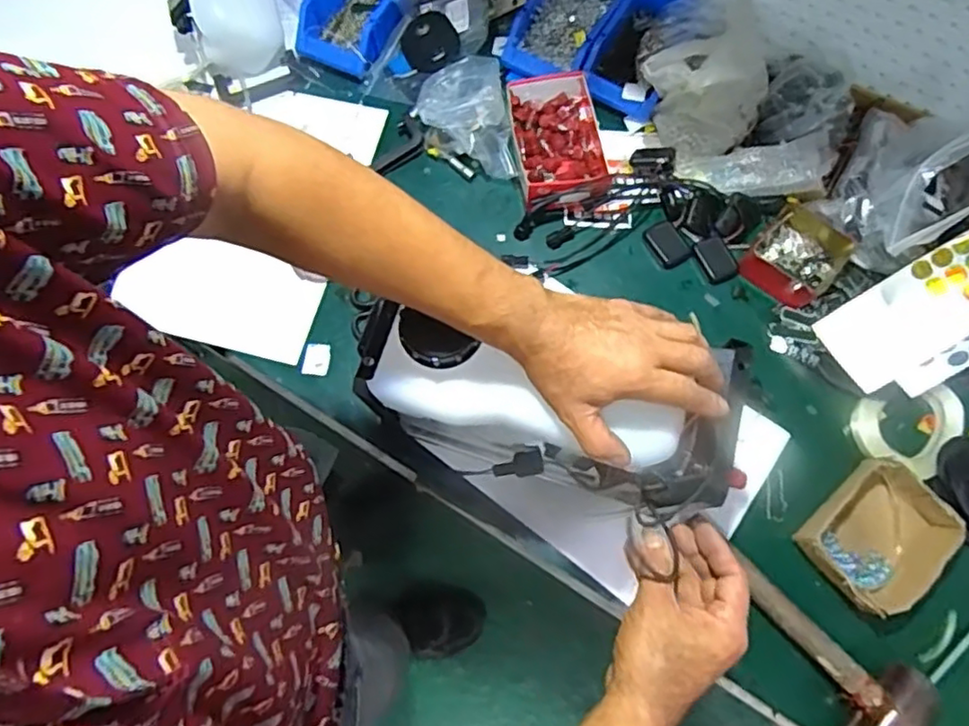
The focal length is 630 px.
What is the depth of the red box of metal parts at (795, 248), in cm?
81.5
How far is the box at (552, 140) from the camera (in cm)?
86.1
